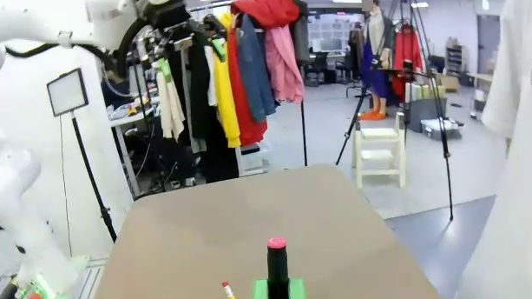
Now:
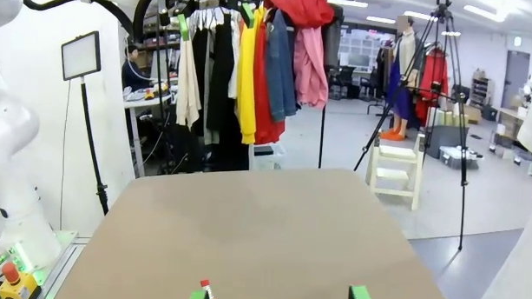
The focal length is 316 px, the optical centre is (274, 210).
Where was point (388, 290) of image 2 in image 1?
[371, 270]
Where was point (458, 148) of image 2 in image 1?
[440, 119]
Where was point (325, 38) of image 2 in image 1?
[294, 34]
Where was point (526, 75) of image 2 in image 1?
[498, 37]
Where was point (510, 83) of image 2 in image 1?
[484, 47]
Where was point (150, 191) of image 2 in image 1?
[153, 210]
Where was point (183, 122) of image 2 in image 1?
[170, 135]
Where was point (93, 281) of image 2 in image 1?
[119, 298]
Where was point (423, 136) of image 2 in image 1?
[401, 115]
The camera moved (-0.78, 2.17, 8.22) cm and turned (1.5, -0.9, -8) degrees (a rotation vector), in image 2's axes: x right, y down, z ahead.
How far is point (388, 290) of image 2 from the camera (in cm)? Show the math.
Same point in image 1: (371, 270)
Lens distortion: too large to triangulate
Depth ~ 43.5 cm
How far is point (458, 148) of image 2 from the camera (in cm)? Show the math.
Same point in image 1: (440, 119)
Lens distortion: too large to triangulate
Depth ~ 366.3 cm
